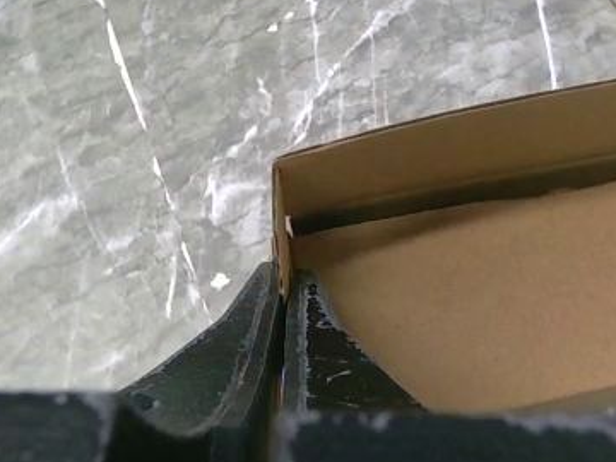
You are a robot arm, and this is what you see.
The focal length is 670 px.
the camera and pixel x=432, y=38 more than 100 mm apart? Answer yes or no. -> Yes.
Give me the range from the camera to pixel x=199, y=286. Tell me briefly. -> Somewhere near 255 mm.
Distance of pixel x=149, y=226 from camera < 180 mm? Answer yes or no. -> No.
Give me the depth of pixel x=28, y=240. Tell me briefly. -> Looks like 262 mm.
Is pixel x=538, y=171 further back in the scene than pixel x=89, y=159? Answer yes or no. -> No.
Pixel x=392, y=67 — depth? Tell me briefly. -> It's about 294 mm away.
